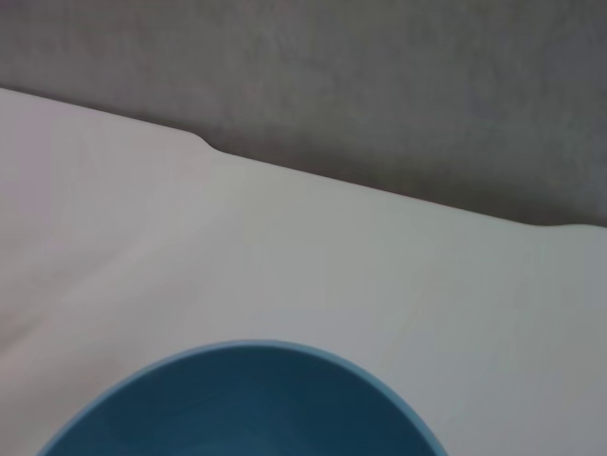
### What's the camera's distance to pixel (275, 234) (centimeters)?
51.4

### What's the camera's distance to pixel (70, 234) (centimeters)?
50.7

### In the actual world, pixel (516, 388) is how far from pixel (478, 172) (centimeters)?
24.7

